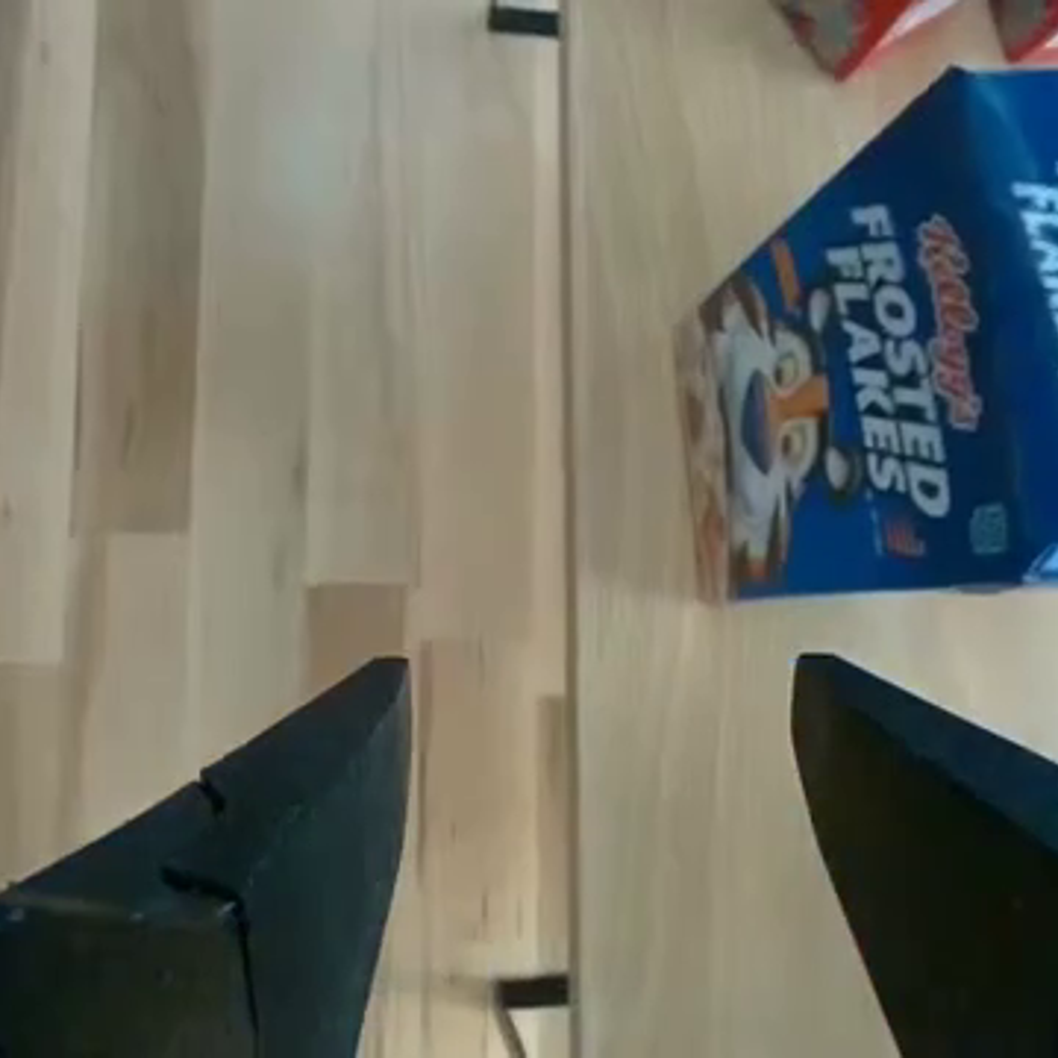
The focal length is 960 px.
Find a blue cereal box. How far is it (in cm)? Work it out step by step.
Location: (971, 421)
Edge pixels: (955, 71), (980, 585)
Apparent size = sqrt((980 - 955)**2 + (585 - 71)**2) = 515 px
Actual size ~ 7.3 cm
Distance = focal length * actual size / apparent size = 960 * 7.3 / 515 = 13.6 cm
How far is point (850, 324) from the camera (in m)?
0.166
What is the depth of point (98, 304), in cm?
36.8
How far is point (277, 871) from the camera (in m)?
0.065
